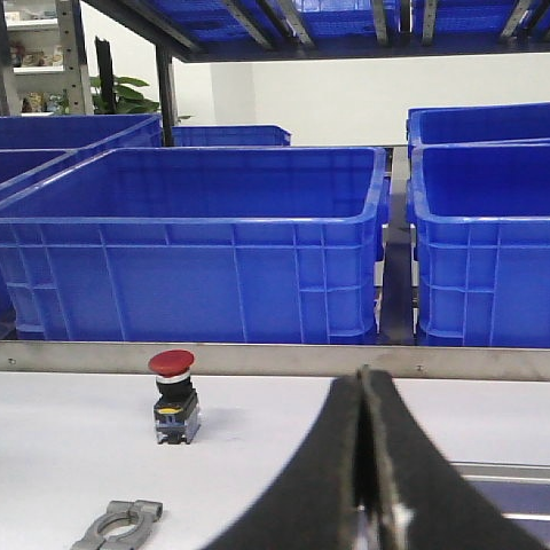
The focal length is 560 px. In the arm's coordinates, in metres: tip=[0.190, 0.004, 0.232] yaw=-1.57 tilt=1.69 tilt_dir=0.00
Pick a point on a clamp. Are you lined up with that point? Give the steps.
Clamp: at (140, 515)
Spot straight below the gripper: below the picture
Offset right in the picture ≈ -0.165 m
Offset up in the picture ≈ 0.239 m
Picture right, in the arm's axes = (cos(yaw), sin(yaw)) = (cos(-1.57), sin(-1.57)) = (0.001, -1.000)
Picture up, in the arm's axes = (-sin(yaw), cos(yaw)) = (1.000, 0.001)
Move = offset right × picture right + offset up × picture up = -0.165 × (0.001, -1.000) + 0.239 × (1.000, 0.001) = (0.239, 0.165) m
Goal = tip + move = (0.190, 0.004) + (0.239, 0.165) = (0.429, 0.169) m
Distance to move = √(0.239² + 0.165²) = 0.290 m
Lined up (within 0.02 m)? 0.290 ≥ 0.02, so no
